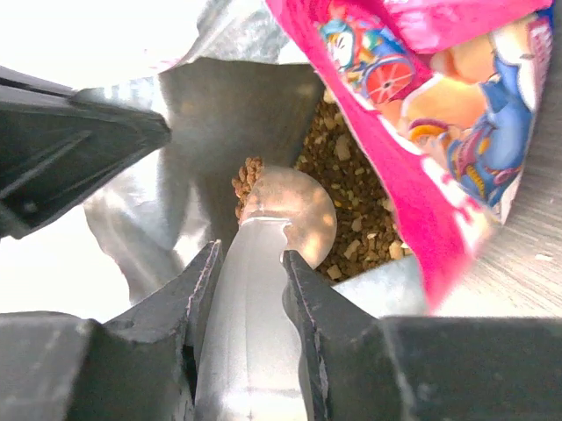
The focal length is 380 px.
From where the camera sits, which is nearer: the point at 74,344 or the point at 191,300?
the point at 74,344

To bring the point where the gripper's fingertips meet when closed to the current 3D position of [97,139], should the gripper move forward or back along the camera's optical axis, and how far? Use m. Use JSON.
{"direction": "forward", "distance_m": 0.024}

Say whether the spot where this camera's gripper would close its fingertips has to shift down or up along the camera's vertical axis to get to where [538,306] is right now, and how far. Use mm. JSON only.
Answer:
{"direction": "down", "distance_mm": 53}

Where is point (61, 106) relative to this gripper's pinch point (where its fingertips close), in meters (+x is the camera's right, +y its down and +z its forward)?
(-0.083, -0.061, 0.007)

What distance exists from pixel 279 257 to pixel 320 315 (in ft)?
0.178

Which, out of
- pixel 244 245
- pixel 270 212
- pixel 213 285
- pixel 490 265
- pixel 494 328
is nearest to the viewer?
pixel 494 328

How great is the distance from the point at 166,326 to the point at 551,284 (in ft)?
0.975

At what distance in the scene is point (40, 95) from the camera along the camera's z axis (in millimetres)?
156

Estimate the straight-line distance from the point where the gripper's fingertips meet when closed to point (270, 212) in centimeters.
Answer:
2.7

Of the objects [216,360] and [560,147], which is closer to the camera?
[216,360]

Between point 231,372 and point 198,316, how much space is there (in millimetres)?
17

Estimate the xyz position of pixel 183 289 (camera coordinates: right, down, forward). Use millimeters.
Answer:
(-25, 21, 98)

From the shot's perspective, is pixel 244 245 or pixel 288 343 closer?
pixel 288 343

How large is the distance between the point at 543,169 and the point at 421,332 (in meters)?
0.314

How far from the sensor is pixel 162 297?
0.300ft

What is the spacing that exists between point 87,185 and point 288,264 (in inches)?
4.56

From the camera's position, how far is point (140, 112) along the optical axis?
17.9cm

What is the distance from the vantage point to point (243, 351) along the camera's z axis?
97mm

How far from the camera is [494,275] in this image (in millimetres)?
322

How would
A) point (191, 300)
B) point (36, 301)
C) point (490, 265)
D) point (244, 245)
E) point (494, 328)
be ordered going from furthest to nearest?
point (36, 301)
point (490, 265)
point (244, 245)
point (191, 300)
point (494, 328)

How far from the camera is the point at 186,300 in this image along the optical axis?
3.63 inches

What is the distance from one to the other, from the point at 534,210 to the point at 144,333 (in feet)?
1.043

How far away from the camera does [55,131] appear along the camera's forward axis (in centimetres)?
16.1

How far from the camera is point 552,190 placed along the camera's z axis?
28.5 centimetres

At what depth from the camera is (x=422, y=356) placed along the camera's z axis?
4.0 centimetres

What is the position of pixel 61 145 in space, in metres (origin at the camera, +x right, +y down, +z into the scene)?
(-0.099, -0.029, 0.165)

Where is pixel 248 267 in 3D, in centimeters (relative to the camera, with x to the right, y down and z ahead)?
(-1.1, 1.9, 13.0)
